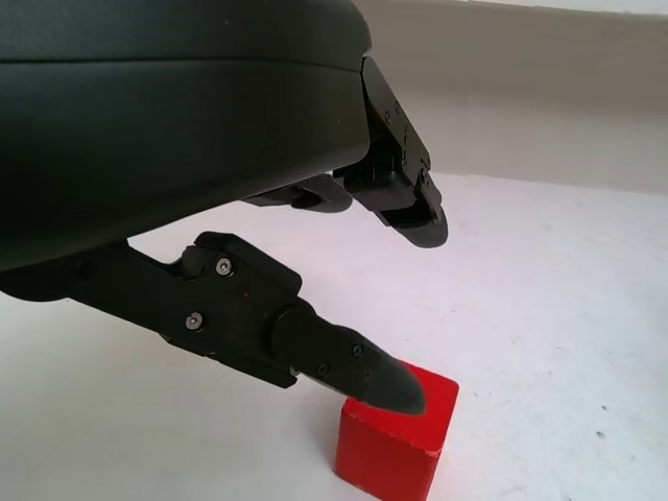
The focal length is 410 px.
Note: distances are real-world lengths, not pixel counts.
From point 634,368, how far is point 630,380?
0.013m

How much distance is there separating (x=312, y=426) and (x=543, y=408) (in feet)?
0.459

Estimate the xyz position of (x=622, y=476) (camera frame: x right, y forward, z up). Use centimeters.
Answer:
(15.3, 21.5, -12.1)

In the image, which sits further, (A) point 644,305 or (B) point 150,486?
(A) point 644,305

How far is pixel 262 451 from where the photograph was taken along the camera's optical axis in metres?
0.219

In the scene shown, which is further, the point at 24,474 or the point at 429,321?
the point at 429,321

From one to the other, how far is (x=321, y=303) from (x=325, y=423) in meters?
0.101

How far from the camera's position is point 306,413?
0.240 meters

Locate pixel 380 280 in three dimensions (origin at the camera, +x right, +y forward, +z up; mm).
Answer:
(39, 338, -27)

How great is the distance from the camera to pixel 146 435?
226 mm

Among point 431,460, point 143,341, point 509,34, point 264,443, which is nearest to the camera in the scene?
point 431,460

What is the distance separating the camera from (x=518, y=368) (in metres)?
0.273

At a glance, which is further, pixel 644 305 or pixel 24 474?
pixel 644 305

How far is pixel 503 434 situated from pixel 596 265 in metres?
0.220

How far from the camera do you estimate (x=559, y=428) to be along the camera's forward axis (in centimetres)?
23.6

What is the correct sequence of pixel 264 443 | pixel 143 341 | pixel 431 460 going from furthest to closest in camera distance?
1. pixel 143 341
2. pixel 264 443
3. pixel 431 460

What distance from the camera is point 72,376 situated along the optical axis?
25.8 cm

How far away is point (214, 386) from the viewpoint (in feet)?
0.836

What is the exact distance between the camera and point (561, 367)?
0.274m

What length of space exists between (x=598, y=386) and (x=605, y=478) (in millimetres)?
64

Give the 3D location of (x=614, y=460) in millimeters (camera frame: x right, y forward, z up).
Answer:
(153, 221, -117)

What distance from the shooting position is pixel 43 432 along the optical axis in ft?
0.739

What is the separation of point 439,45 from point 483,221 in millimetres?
181
